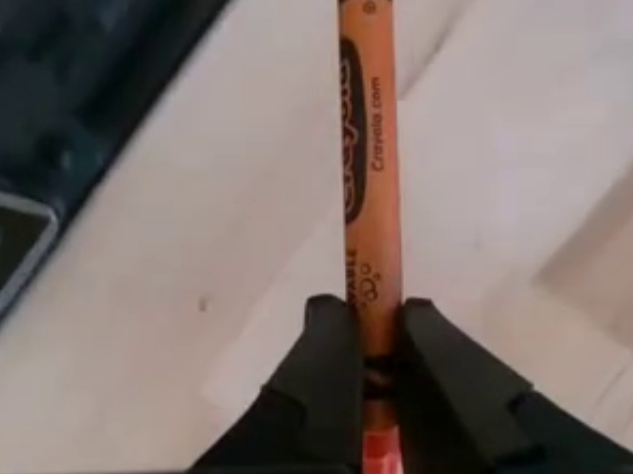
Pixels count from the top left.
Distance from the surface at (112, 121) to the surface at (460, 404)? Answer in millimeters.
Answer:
Roughly 130 mm.
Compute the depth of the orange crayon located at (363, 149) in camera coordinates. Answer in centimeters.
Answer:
Roughly 10.0 cm.
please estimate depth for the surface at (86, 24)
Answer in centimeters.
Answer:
I'd estimate 16.3 cm.
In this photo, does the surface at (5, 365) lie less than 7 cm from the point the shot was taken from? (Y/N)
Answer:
N
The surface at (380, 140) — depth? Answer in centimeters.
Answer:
10.0 cm, roughly.
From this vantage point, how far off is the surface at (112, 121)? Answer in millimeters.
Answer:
It's roughly 173 mm from the lens.
